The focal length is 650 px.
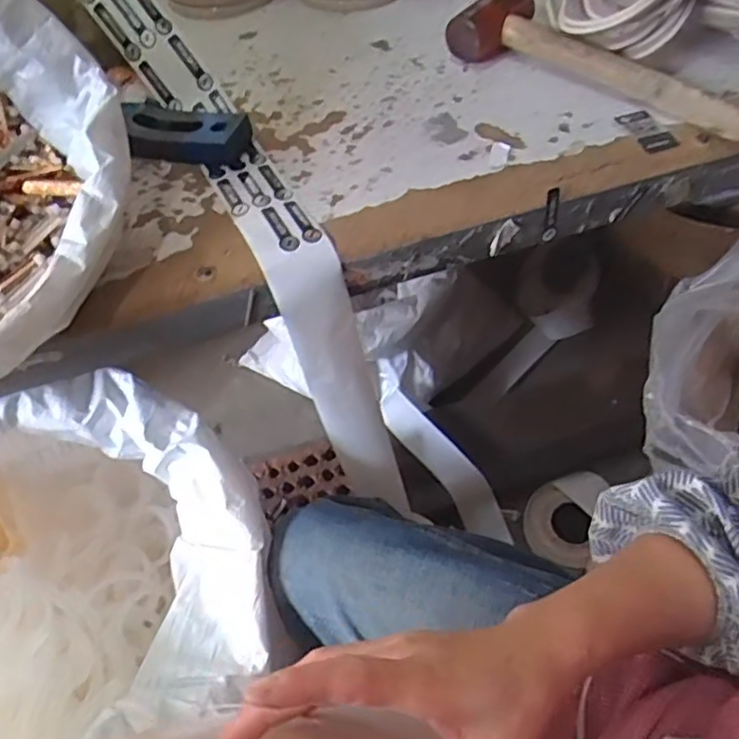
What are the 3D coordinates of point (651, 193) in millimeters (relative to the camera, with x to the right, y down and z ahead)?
(247, -154, 573)

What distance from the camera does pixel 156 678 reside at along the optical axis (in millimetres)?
497

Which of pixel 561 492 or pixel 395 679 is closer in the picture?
pixel 395 679

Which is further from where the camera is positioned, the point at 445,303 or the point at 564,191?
the point at 445,303

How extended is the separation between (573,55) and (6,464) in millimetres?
672

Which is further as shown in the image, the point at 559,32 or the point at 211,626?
the point at 559,32

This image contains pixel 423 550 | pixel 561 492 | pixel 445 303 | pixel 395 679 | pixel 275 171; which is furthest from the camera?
pixel 445 303

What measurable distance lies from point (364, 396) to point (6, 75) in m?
0.367

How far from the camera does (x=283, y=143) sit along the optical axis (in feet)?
1.974

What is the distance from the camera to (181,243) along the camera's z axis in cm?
51.6

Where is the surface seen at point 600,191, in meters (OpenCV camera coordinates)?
(0.194, -0.149, 0.550)

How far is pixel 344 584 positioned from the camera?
495mm

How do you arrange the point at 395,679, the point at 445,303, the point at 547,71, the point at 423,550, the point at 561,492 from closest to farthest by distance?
1. the point at 395,679
2. the point at 423,550
3. the point at 547,71
4. the point at 561,492
5. the point at 445,303

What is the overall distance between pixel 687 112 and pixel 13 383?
601mm

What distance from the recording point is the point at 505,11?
2.155 feet

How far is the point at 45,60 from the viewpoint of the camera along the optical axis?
469 mm

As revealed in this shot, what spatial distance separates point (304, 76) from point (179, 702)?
0.588m

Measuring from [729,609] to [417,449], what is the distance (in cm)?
69.1

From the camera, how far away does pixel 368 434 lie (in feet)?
1.952

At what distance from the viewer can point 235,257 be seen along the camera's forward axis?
19.96 inches

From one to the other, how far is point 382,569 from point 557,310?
94.7 centimetres

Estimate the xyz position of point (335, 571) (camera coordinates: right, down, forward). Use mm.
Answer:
(-26, 157, 501)

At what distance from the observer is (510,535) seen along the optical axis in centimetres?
95.0
